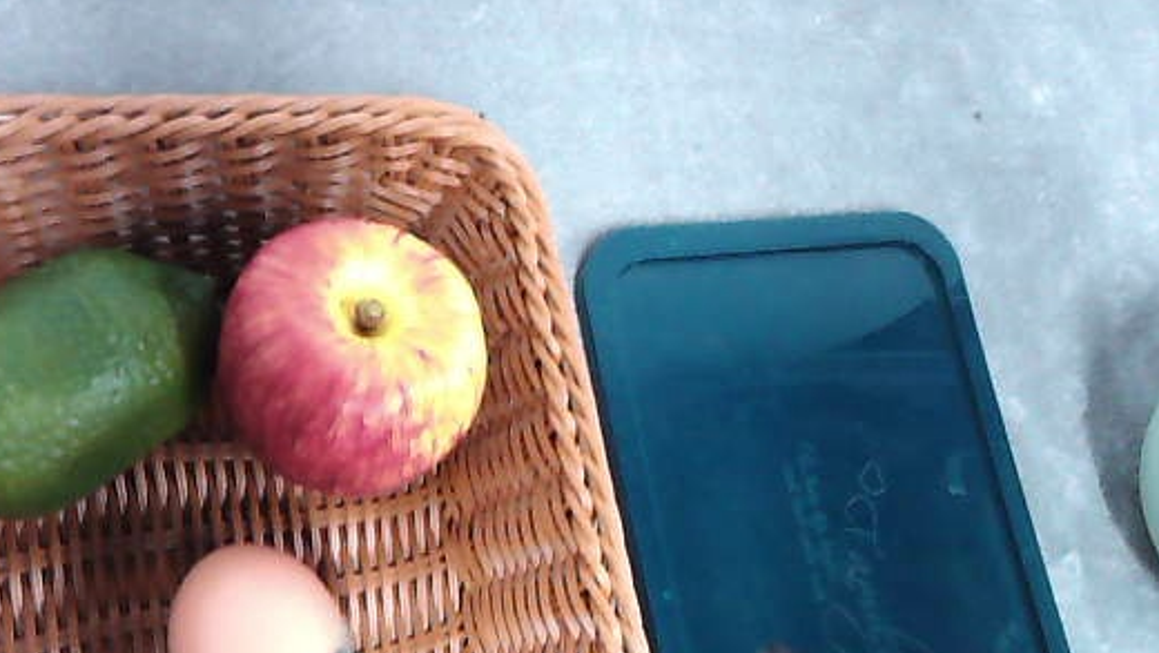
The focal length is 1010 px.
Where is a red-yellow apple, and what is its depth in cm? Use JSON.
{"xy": [351, 339], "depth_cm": 25.2}
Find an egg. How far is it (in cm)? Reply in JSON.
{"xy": [257, 622], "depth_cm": 25.5}
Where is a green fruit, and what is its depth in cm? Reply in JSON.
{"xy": [79, 366], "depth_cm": 24.3}
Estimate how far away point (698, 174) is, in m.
0.396
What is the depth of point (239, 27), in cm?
35.0
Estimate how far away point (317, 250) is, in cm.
25.7
